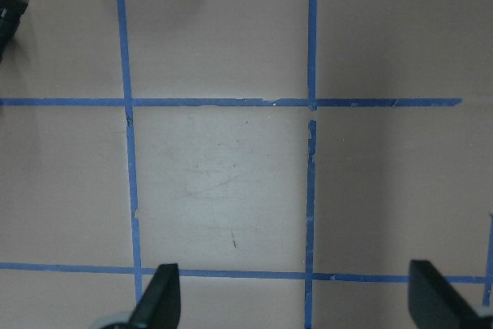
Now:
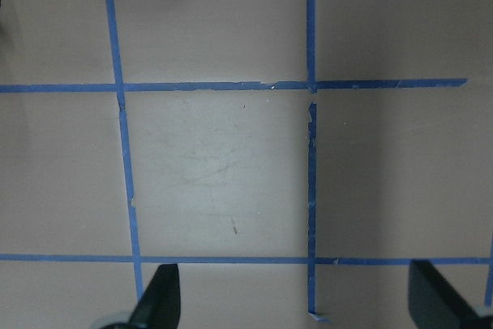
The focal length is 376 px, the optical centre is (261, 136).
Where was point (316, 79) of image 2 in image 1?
[316, 97]
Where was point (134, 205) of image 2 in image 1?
[137, 217]
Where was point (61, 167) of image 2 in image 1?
[68, 178]
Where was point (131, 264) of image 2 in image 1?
[132, 276]
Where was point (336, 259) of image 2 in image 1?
[333, 275]
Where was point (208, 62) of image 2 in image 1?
[213, 80]
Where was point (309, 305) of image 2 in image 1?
[305, 322]
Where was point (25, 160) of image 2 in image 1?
[34, 170]
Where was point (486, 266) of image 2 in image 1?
[482, 285]
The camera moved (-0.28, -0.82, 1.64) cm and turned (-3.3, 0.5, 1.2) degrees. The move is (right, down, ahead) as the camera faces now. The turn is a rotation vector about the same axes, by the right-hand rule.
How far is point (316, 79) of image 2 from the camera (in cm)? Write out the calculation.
Same point in image 1: (316, 97)
Lens distortion: small
Without the rotation = (316, 97) rotated by (3.3, -0.5, -1.2) degrees = (312, 74)
Parallax in y = 74 − 79 = -5 px, too small to triangulate
Depth ≈ 45.7 cm
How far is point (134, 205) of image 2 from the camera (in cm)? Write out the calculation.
Same point in image 1: (137, 217)
Lens distortion: small
Without the rotation = (137, 217) rotated by (3.3, -0.5, -1.2) degrees = (136, 197)
Parallax in y = 197 − 205 = -8 px, too small to triangulate
Depth ≈ 50.2 cm
